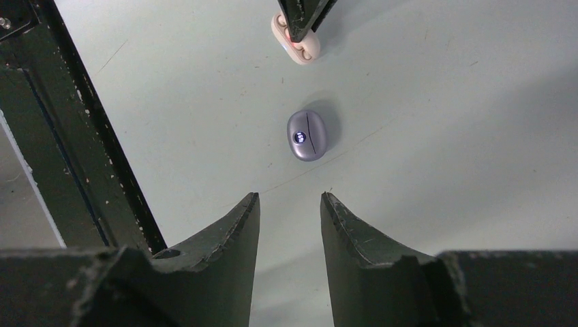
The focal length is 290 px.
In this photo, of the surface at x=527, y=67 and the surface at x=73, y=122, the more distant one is the surface at x=73, y=122.
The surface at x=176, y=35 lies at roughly 383 millimetres from the camera.
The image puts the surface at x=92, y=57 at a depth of 397 millimetres.
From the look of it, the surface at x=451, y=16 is 350 millimetres from the camera.
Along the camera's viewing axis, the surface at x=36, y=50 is 400 millimetres out.
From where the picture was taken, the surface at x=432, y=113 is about 363 millimetres away.
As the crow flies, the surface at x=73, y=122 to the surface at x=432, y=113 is 483 millimetres.
